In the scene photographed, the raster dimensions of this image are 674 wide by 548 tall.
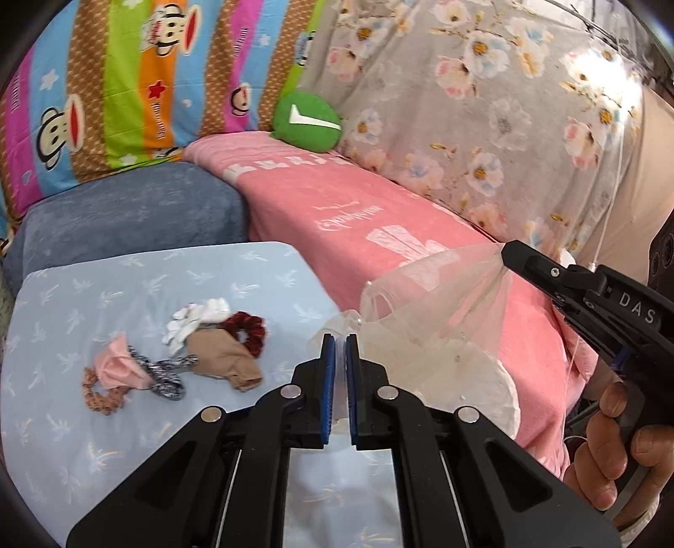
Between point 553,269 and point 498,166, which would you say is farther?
point 498,166

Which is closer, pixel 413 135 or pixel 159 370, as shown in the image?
pixel 159 370

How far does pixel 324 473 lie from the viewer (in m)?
0.242

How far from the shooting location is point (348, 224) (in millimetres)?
637

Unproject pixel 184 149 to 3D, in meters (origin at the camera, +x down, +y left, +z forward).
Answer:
(-0.502, 0.631, 0.801)

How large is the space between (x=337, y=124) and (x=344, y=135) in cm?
7.1

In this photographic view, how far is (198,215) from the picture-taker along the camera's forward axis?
623 millimetres

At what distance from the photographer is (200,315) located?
1.014 feet

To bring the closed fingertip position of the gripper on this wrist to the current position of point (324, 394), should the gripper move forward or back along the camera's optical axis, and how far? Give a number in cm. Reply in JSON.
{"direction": "back", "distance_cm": 5.0}

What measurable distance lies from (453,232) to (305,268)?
0.587 meters

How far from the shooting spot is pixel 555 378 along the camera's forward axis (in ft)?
1.441

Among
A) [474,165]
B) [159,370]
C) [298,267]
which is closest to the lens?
[159,370]

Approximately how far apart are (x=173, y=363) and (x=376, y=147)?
116.1 centimetres

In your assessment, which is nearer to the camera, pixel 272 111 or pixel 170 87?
pixel 170 87

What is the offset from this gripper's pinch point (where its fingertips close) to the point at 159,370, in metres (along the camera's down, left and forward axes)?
(0.078, 0.220, 0.108)

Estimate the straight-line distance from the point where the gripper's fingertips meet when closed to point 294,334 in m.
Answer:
0.282

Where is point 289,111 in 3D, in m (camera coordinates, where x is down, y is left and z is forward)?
(-0.776, 0.252, 1.031)

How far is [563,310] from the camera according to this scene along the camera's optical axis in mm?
125

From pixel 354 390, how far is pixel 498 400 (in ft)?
1.693

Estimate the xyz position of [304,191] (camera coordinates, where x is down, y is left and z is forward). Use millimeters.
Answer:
(-244, 110, 718)

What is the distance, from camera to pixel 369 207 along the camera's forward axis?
0.787 m

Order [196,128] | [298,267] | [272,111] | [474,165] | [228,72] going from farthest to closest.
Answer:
[272,111]
[474,165]
[196,128]
[228,72]
[298,267]

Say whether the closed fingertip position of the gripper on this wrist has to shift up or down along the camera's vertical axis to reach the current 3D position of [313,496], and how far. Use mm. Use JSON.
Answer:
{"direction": "down", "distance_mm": 217}

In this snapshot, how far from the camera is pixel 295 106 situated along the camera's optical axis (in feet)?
3.375

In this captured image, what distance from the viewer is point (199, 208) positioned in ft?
2.060

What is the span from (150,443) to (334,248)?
1.676 ft

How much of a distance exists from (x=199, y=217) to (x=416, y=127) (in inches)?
35.81
